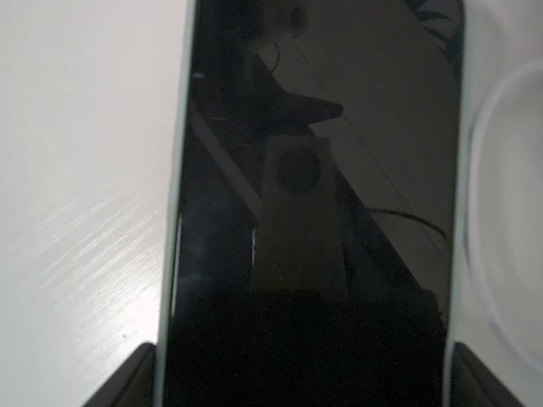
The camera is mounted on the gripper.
Question: Of point (86, 85) and point (202, 330), which one is farther from the camera?
Answer: point (86, 85)

Question: What's the range from the camera to point (147, 234)?
Answer: 0.143 m

Question: what depth is point (199, 148) at
Answer: 0.091 m

